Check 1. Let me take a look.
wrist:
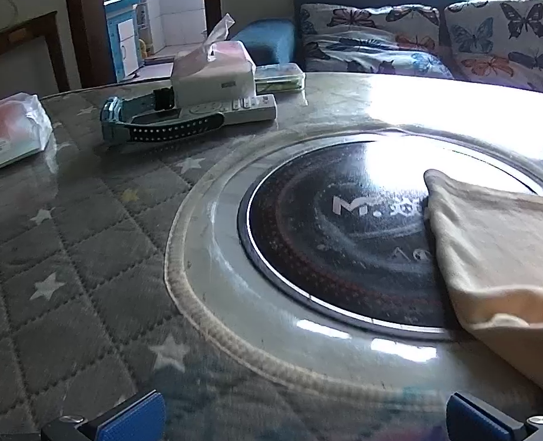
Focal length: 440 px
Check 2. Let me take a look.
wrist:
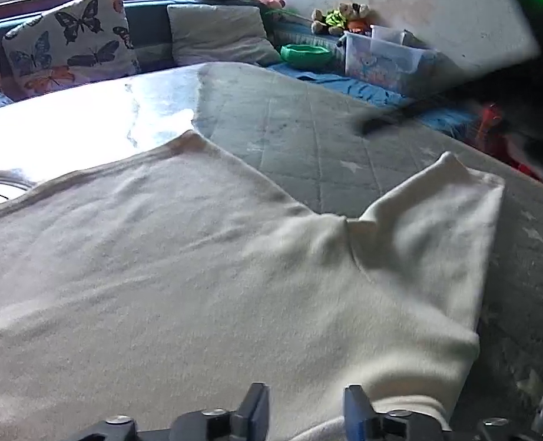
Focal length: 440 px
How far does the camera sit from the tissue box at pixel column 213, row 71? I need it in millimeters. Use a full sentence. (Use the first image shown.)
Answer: The scene depth at the tissue box at pixel column 213, row 71 is 443mm.
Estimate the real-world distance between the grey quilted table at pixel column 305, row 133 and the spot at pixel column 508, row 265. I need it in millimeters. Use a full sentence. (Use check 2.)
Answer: The grey quilted table at pixel column 305, row 133 and the spot at pixel column 508, row 265 are 263mm apart.
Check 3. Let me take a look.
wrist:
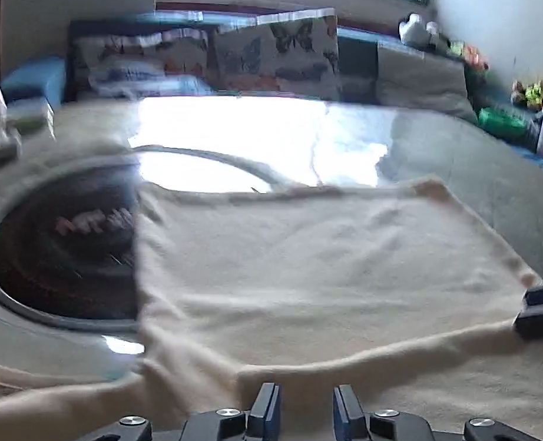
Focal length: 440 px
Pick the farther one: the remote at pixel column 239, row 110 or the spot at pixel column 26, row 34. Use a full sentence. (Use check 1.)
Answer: Of the remote at pixel column 239, row 110 and the spot at pixel column 26, row 34, the one farther from the camera is the spot at pixel column 26, row 34.
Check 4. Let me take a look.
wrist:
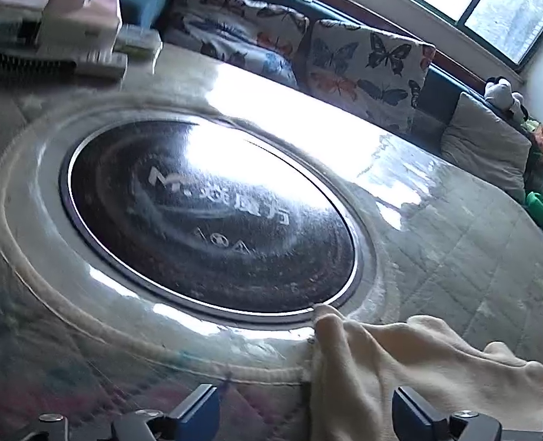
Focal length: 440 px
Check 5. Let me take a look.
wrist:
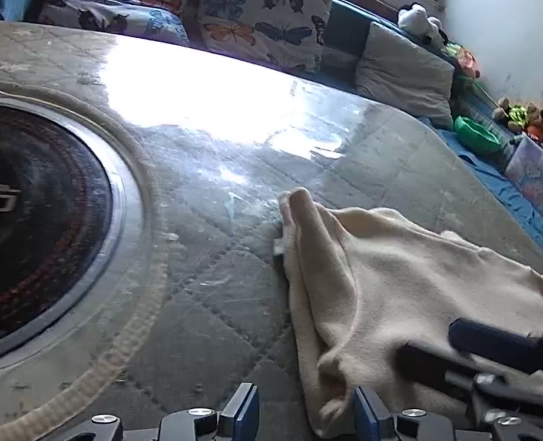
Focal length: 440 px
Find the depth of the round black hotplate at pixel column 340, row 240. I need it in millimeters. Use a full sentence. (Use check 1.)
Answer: The picture puts the round black hotplate at pixel column 340, row 240 at a depth of 271mm.
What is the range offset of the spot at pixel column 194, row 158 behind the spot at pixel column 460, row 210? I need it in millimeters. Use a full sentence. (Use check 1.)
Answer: The depth of the spot at pixel column 194, row 158 exceeds that of the spot at pixel column 460, row 210 by 93mm.
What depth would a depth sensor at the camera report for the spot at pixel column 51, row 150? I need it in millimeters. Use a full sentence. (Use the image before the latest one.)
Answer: Along the camera's viewing axis, the spot at pixel column 51, row 150 is 286mm out.
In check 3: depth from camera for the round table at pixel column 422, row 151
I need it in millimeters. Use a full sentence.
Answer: Measured from the camera, the round table at pixel column 422, row 151 is 549mm away.
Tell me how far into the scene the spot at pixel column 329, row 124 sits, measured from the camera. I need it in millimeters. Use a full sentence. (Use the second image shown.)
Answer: Along the camera's viewing axis, the spot at pixel column 329, row 124 is 517mm out.
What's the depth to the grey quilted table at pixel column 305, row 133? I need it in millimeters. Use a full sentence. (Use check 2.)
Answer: In camera coordinates, the grey quilted table at pixel column 305, row 133 has a depth of 477mm.
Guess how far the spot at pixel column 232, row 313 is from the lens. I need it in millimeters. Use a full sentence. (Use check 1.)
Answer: The camera is separated from the spot at pixel column 232, row 313 by 222mm.
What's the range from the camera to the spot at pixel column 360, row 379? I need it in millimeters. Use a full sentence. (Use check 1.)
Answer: The depth of the spot at pixel column 360, row 379 is 181mm.
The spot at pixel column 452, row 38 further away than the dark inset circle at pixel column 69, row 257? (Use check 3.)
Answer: yes
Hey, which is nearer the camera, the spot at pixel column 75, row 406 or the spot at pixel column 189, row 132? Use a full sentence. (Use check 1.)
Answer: Of the spot at pixel column 75, row 406 and the spot at pixel column 189, row 132, nearest the camera position is the spot at pixel column 75, row 406.
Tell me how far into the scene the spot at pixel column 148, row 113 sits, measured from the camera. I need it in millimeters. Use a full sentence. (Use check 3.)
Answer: The spot at pixel column 148, row 113 has a depth from the camera of 550mm.
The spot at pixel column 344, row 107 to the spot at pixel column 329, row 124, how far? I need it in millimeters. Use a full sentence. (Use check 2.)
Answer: The direct distance between the spot at pixel column 344, row 107 and the spot at pixel column 329, row 124 works out to 94mm.
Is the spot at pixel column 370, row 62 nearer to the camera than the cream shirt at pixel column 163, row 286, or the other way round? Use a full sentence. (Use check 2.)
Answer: For the cream shirt at pixel column 163, row 286 versus the spot at pixel column 370, row 62, closer to the camera is the cream shirt at pixel column 163, row 286.
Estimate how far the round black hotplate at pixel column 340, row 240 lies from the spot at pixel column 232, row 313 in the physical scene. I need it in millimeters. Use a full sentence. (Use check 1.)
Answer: In the real scene, the spot at pixel column 232, row 313 and the round black hotplate at pixel column 340, row 240 are separated by 87mm, point to point.
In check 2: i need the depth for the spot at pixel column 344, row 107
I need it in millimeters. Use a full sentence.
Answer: Relative to the camera, the spot at pixel column 344, row 107 sits at a depth of 595mm.
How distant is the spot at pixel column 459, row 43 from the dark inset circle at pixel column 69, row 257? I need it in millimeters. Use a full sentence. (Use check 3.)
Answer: Going straight from the dark inset circle at pixel column 69, row 257 to the spot at pixel column 459, row 43 covers 2955mm.
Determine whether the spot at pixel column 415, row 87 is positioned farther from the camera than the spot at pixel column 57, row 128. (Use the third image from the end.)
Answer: yes
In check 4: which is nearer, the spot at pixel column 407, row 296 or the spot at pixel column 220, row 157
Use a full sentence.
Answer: Comparing how far the spot at pixel column 407, row 296 and the spot at pixel column 220, row 157 are from the camera, the nearer is the spot at pixel column 407, row 296.
